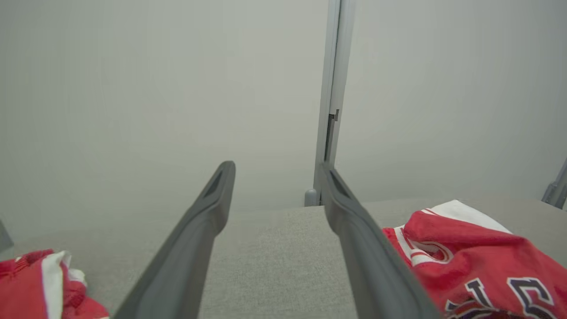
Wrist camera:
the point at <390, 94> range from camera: 25.0 inches.
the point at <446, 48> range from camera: 23.8 inches.
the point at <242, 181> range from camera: 25.9 inches.
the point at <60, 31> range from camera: 17.8 inches.
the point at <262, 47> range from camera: 21.2 inches.
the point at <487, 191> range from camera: 32.9 inches.
